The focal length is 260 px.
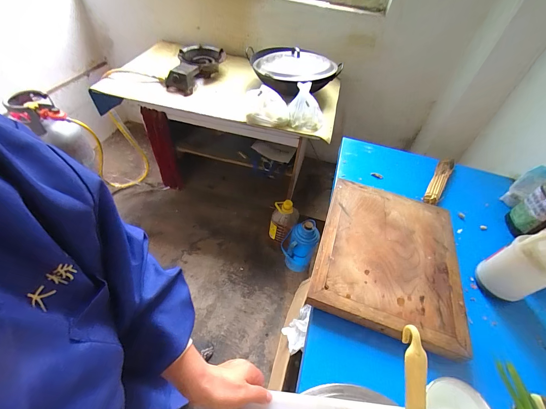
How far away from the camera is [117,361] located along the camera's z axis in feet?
0.88

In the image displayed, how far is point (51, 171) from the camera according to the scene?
8.24 inches

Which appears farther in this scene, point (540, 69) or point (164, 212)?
point (164, 212)

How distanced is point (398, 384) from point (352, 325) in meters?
0.14

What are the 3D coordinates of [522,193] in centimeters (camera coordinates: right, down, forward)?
(86.0, -3.7, 90.3)

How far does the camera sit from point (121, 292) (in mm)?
294

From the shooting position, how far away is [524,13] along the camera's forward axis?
3.338 feet

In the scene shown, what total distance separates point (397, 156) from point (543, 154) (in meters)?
0.64

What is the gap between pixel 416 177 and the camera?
0.96m

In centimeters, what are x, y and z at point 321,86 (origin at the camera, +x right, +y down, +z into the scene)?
(22.8, -55.6, 123.0)

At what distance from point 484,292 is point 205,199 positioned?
1432 millimetres

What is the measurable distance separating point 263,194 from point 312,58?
758 millimetres

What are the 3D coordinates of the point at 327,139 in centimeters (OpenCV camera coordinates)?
(23.6, -28.5, 114.0)

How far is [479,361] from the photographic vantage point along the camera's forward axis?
24.19 inches

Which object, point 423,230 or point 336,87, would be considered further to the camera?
point 336,87

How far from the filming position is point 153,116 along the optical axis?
4.419 ft

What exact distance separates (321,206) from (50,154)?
1448 millimetres

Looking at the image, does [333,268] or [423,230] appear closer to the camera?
[333,268]

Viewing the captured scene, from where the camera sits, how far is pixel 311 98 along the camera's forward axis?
1088 millimetres

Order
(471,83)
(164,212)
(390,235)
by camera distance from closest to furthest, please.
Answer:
(390,235) < (471,83) < (164,212)

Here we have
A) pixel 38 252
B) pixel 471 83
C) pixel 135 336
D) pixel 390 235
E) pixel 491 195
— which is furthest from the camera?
pixel 471 83

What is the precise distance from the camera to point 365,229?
771 millimetres

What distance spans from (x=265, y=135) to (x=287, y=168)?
0.23 m
